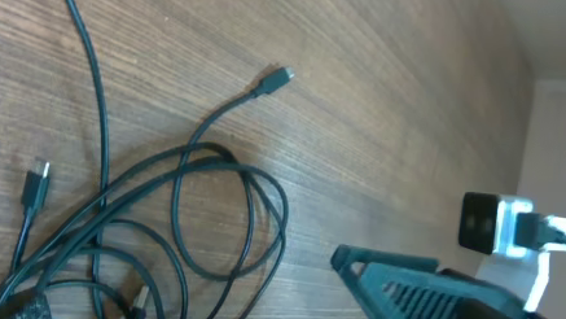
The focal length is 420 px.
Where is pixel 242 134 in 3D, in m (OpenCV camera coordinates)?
(-0.029, -0.018, 0.294)

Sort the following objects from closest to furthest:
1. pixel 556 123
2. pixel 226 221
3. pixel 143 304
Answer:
pixel 143 304
pixel 226 221
pixel 556 123

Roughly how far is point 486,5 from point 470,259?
406mm

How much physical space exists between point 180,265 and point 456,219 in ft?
1.669

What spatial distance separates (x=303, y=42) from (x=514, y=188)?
750 millimetres

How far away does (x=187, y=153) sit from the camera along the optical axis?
0.258m

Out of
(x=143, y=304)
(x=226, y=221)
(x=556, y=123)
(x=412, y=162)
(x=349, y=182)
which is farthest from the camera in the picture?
(x=556, y=123)

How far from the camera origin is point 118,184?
22.3 cm

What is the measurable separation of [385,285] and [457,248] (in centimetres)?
48.2

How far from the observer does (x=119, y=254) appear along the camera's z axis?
0.225m

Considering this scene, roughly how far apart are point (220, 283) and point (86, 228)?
11.3 centimetres

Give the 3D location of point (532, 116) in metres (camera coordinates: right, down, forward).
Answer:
(0.540, -0.094, 0.939)

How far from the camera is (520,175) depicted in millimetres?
917

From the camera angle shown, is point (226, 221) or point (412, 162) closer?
point (226, 221)

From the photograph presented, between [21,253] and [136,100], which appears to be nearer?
[21,253]

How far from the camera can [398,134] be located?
47.4 cm

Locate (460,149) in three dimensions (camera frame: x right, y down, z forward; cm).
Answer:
(25.8, -1.4, 62.9)

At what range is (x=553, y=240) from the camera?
27.1 centimetres

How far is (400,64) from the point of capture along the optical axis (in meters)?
0.463

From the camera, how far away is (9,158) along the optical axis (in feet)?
0.602

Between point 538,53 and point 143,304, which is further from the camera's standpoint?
point 538,53

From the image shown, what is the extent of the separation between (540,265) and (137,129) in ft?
0.848

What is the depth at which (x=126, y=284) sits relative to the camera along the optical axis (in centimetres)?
23.5
